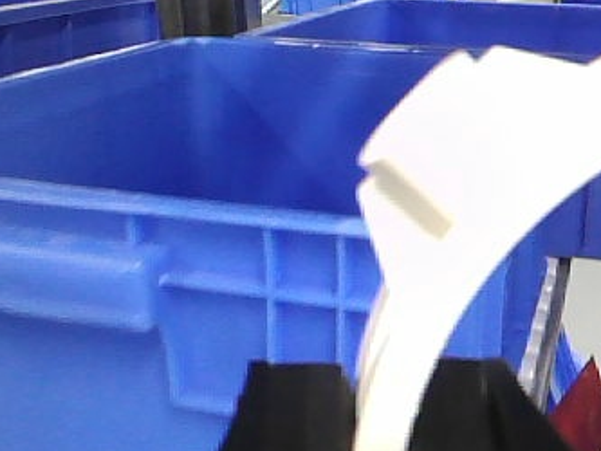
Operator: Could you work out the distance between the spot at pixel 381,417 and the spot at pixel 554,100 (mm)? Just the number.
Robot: 39
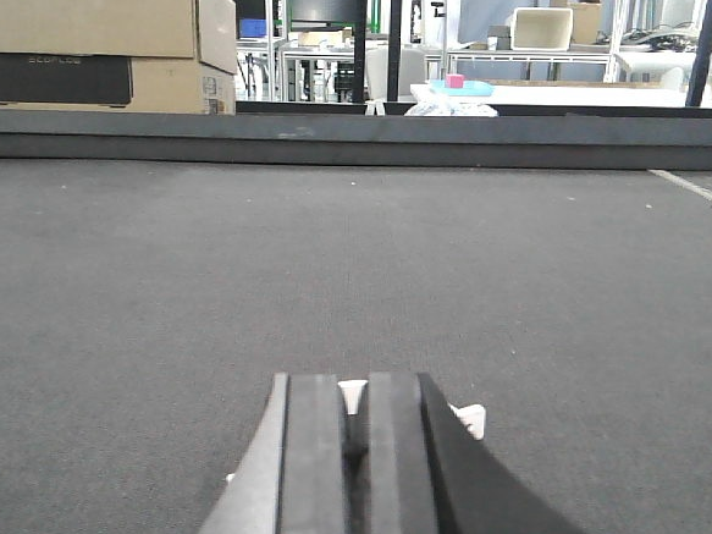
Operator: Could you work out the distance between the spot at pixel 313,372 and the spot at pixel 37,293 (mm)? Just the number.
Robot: 269
